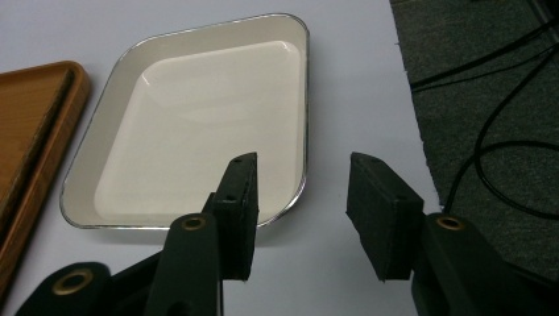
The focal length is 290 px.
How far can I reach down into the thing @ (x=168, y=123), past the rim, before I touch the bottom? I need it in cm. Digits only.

1.6

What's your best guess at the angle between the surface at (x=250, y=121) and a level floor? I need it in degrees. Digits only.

1

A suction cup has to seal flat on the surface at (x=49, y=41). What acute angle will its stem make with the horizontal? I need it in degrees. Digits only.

90

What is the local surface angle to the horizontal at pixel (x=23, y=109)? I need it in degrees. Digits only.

1

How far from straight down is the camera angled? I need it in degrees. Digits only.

30

